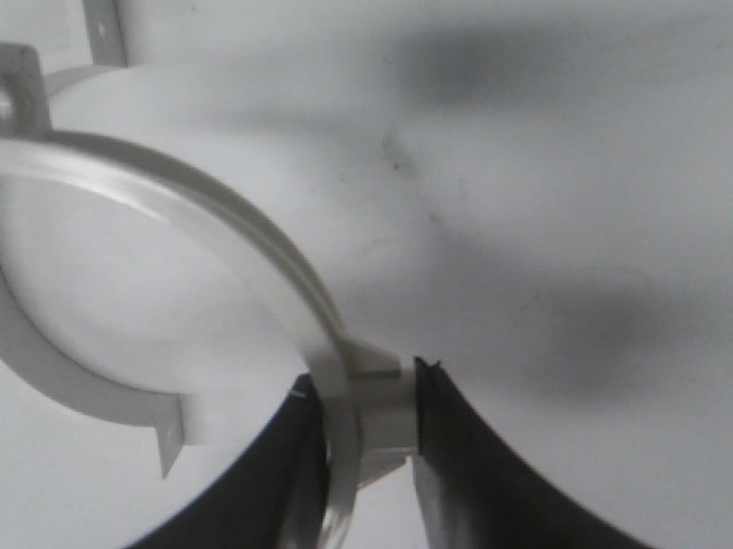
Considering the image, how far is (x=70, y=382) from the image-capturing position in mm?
188

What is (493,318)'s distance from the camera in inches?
7.54

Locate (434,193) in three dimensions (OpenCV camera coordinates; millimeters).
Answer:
(23, -22, 181)

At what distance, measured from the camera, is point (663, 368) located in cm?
19.4

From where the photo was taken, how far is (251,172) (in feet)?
0.59

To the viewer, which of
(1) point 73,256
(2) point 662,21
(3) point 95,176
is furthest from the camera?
(1) point 73,256

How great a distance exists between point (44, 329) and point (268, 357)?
2.97 inches

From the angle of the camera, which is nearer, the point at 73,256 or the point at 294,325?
the point at 294,325

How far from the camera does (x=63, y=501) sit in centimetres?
21.5

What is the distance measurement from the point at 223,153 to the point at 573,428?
152mm

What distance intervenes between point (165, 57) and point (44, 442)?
144 millimetres

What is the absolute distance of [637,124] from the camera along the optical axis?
0.17 metres

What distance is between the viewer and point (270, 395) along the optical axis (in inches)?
7.88

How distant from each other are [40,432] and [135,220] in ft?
0.29

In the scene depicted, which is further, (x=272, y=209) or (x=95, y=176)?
(x=272, y=209)

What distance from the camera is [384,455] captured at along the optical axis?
0.11 metres

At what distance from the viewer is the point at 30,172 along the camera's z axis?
0.335 feet

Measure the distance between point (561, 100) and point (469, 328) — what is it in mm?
79

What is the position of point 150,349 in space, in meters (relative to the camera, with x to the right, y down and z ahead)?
(-0.073, 0.031, 0.196)

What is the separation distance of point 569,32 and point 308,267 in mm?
111

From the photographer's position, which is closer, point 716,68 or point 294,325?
point 294,325

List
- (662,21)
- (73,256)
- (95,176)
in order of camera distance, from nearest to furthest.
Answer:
1. (95,176)
2. (662,21)
3. (73,256)

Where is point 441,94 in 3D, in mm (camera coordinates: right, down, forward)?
(24, -51, 174)
